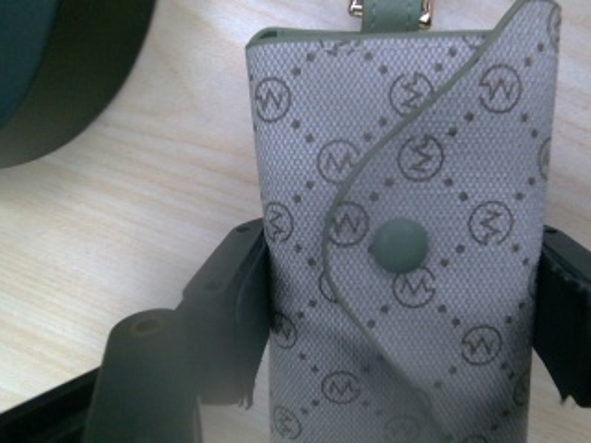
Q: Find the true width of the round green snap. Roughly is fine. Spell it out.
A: One centimetre
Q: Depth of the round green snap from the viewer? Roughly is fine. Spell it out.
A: Seven centimetres
